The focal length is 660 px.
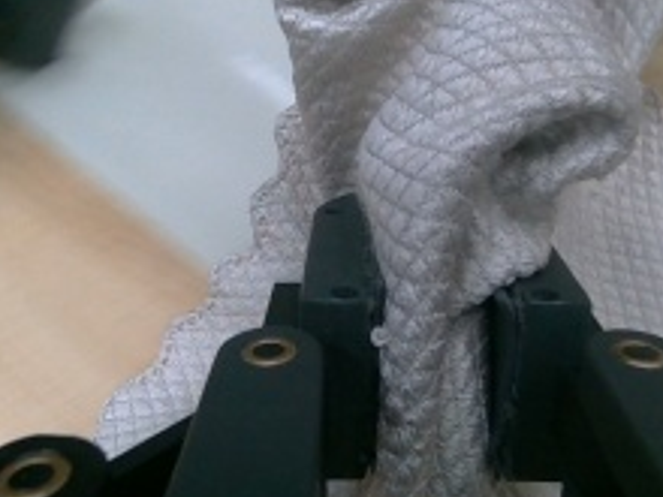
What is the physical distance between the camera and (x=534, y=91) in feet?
0.245

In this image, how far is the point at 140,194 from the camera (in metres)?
0.143

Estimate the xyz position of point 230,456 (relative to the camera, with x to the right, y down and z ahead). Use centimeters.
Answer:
(-0.9, 1.8, 5.7)

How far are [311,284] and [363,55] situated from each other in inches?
1.22

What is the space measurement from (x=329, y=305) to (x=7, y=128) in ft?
0.370

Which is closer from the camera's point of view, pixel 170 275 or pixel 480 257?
pixel 480 257

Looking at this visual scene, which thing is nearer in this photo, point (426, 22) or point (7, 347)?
point (426, 22)

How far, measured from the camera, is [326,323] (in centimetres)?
7.7

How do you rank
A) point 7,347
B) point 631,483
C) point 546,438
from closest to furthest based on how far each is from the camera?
point 631,483 → point 546,438 → point 7,347

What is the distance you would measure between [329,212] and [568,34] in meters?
0.039

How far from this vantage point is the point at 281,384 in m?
0.067

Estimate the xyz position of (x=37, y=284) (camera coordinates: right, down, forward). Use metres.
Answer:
(-0.060, 0.007, 0.136)

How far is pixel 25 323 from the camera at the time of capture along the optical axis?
133 mm

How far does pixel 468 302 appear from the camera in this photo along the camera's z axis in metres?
0.082

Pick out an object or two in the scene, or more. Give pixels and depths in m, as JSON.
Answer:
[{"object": "bunched grey cloth", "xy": [495, 106], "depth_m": 0.076}]

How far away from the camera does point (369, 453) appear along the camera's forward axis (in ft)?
0.269

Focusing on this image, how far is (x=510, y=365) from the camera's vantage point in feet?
0.254
